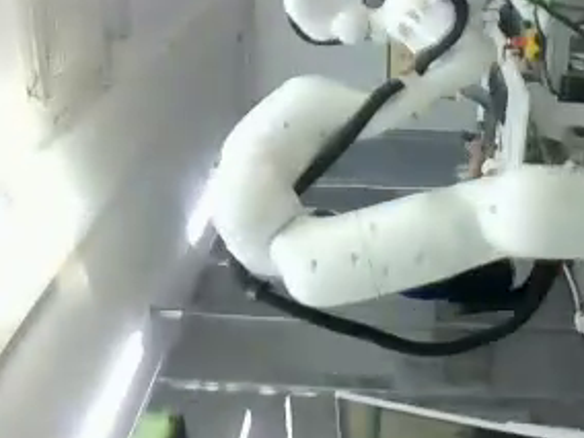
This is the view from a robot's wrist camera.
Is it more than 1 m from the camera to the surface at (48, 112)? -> yes
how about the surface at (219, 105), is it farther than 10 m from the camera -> no
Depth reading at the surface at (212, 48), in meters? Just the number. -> 4.96
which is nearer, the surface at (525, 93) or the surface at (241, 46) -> surface at (525, 93)
